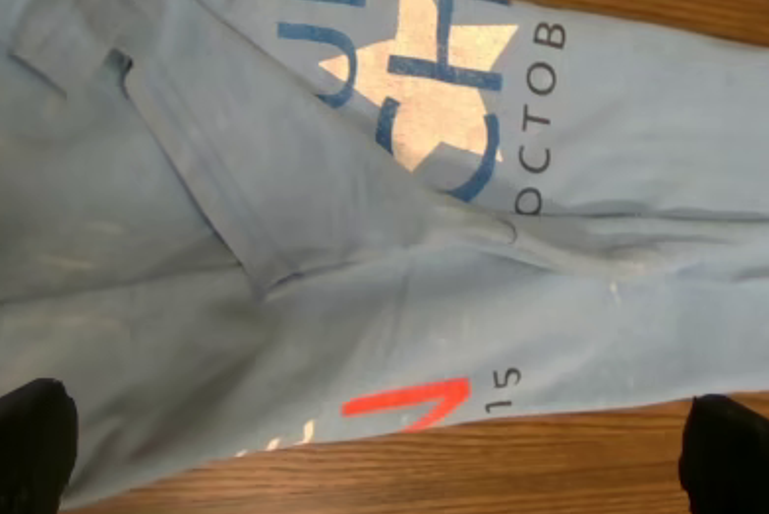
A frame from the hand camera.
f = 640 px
The lateral correction needed for the T-shirt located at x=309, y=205 is to the left.
The camera sees the T-shirt at a depth of 0.248 m.
